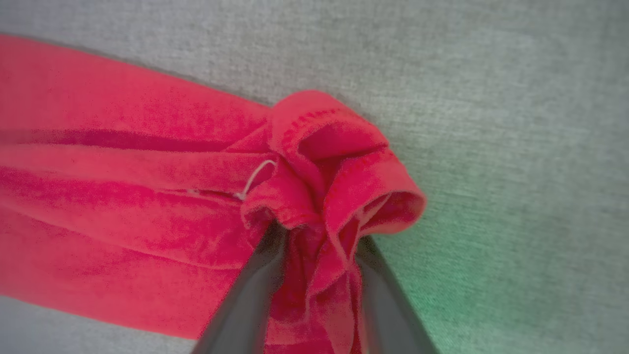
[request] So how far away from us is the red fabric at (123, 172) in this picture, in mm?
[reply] 86 millimetres.
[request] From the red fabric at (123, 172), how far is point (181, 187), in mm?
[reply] 22 millimetres.
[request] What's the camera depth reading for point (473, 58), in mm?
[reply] 79 millimetres.
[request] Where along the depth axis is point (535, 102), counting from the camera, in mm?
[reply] 77 millimetres.
